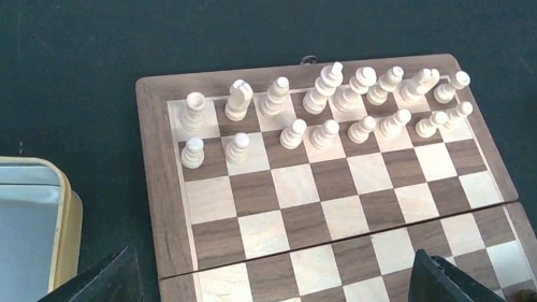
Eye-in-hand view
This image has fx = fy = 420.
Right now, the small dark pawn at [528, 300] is 28.8 cm from the gripper tips.
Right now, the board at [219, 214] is 19.0 cm from the gripper tips.
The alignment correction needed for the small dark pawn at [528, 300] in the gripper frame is 18.1 cm right and 16.8 cm down.
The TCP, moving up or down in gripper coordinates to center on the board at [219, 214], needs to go 9.9 cm down.
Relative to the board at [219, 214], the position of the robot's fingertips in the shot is lower.
